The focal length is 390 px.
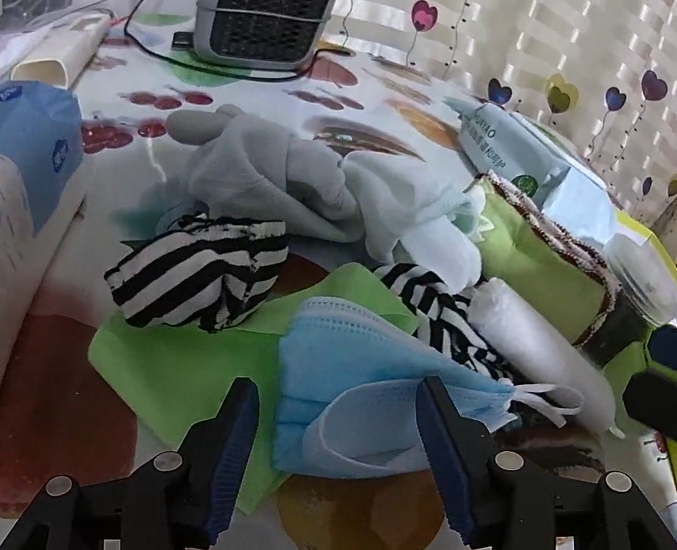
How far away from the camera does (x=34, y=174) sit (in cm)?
10.0

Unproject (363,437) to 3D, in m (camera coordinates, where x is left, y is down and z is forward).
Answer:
(-0.008, 0.049, 0.109)

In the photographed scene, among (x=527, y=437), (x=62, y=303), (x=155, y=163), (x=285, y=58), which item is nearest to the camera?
(x=62, y=303)

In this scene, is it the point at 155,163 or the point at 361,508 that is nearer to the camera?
the point at 361,508

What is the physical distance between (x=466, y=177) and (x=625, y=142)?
655mm

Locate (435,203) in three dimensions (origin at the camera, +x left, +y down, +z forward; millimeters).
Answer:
(-41, -31, 160)

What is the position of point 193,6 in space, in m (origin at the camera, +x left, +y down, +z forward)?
(0.215, -0.404, 0.445)

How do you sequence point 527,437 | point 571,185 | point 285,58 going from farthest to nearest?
point 285,58
point 571,185
point 527,437

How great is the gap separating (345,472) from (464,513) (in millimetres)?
49

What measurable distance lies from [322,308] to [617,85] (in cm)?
71.0

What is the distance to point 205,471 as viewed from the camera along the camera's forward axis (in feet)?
0.234

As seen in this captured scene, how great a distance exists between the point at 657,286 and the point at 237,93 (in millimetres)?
335

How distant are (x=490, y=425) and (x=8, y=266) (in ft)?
0.585

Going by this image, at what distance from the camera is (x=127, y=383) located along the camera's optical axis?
0.361 feet

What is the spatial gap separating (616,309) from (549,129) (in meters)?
0.492

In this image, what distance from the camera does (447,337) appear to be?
14.7cm

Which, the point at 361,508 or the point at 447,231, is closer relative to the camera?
the point at 361,508

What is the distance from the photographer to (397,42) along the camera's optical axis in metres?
0.487

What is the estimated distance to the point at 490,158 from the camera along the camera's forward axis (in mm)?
287

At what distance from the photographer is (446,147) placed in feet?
1.079

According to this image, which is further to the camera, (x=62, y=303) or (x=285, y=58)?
(x=285, y=58)

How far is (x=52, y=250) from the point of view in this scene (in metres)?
0.130

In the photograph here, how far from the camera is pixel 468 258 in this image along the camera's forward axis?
0.170m
